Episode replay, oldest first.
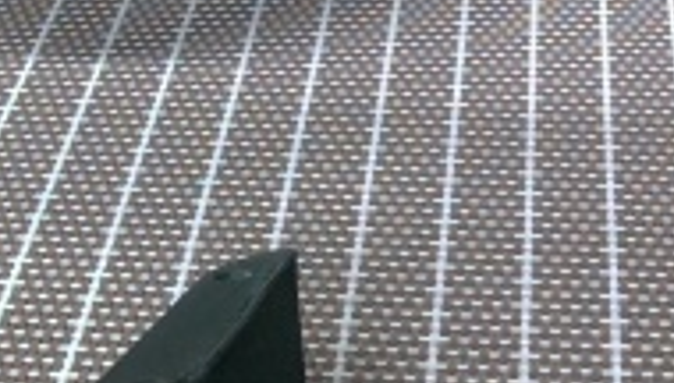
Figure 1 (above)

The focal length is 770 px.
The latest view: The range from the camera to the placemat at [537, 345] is 10.5 cm.
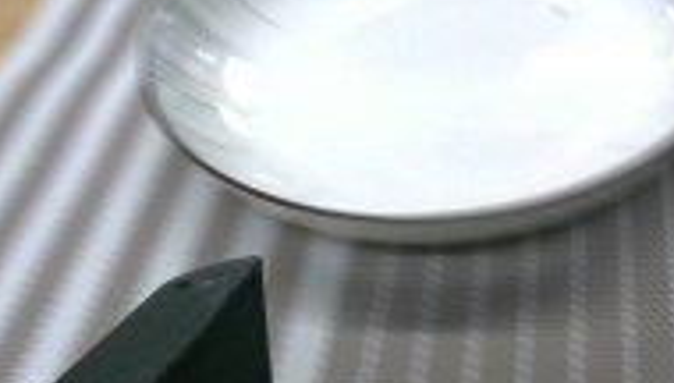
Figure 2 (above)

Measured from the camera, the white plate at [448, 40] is 26.7 cm away.
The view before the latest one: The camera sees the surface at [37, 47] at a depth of 15.5 cm.
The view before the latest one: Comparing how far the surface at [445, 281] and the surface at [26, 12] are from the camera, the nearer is the surface at [445, 281].
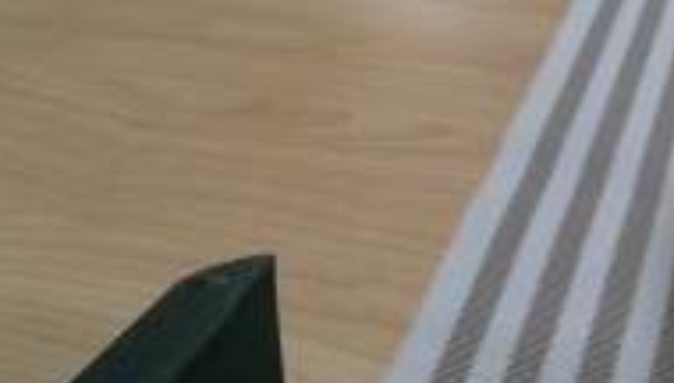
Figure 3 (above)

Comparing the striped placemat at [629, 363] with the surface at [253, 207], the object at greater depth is the surface at [253, 207].
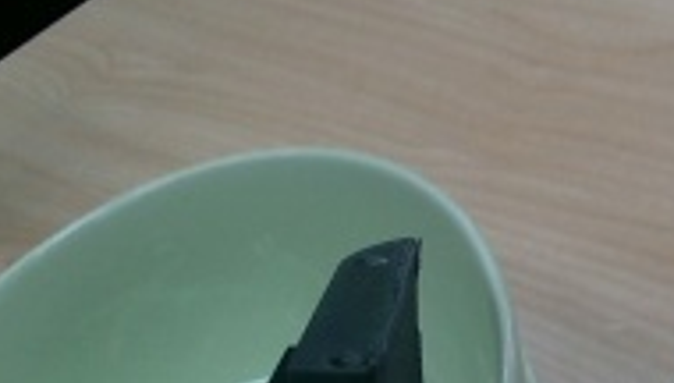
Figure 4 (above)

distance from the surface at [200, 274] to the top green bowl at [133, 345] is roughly 2.2 cm
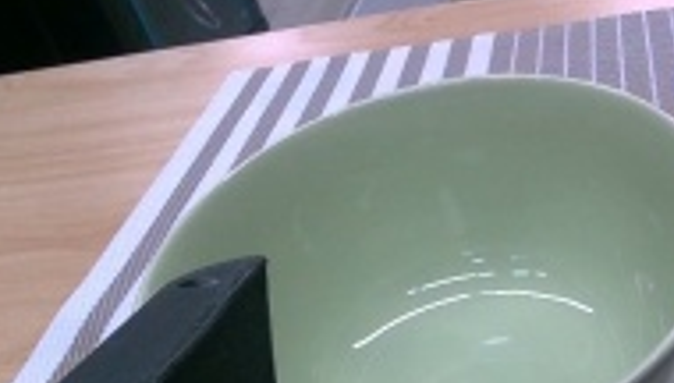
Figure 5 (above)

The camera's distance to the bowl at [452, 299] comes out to 21.1 cm.
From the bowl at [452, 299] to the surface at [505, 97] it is 5.8 cm.
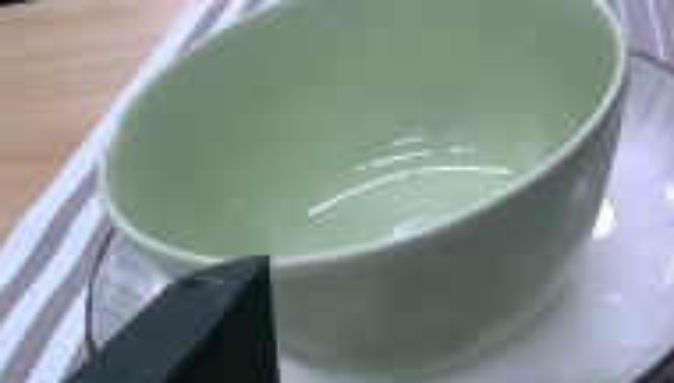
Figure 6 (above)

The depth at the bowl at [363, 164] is 23.7 cm.
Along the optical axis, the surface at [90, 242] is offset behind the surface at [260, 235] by 8.0 cm.
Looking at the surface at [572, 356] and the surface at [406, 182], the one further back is the surface at [406, 182].
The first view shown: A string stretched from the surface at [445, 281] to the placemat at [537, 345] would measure 1.7 cm.
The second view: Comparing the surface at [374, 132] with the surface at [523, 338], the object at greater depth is the surface at [374, 132].
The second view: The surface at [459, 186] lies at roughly 22.0 cm from the camera.
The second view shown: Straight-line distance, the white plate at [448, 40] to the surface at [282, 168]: 7.7 cm.
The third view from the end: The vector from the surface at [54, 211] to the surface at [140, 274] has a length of 23.4 cm.
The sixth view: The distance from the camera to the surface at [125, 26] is 47.1 cm.
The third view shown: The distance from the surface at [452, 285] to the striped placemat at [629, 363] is 7.0 cm.
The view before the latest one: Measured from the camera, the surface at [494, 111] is 19.4 cm away.
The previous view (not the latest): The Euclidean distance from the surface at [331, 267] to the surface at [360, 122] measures 3.9 cm.
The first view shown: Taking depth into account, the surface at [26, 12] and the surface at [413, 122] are 7.8 cm apart.
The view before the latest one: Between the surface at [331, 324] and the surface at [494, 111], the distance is 7.0 cm.
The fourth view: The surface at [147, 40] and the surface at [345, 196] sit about 35.5 cm from each other.
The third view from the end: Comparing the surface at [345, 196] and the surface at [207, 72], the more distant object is the surface at [207, 72].
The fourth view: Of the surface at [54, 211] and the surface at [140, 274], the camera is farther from the surface at [54, 211].
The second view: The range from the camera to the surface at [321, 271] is 21.4 cm.
